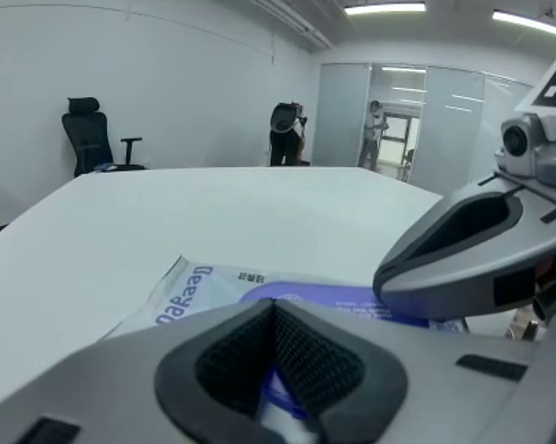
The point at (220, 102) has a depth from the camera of 258.6 cm.
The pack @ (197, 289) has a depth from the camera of 12.7 cm.
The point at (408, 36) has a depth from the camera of 266.3 cm.
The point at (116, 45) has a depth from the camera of 130.4 cm.
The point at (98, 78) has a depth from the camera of 133.5 cm.
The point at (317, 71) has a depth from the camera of 396.6 cm.
